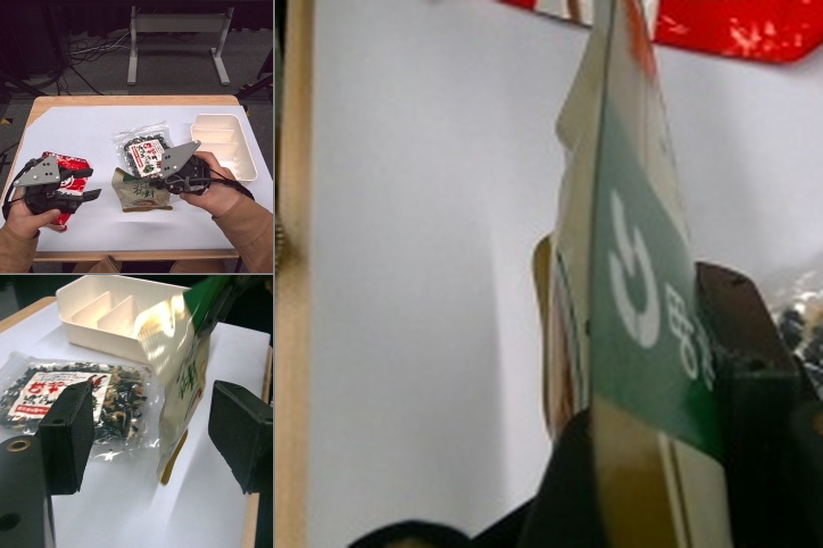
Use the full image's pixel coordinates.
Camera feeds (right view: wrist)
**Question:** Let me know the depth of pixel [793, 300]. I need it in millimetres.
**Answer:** 264 millimetres

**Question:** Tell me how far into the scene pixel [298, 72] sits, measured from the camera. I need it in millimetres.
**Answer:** 312 millimetres

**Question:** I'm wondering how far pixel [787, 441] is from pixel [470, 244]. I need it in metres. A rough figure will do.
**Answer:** 0.22 metres

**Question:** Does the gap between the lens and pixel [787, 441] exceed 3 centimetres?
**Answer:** Yes

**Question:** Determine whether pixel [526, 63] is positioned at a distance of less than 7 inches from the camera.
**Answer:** No

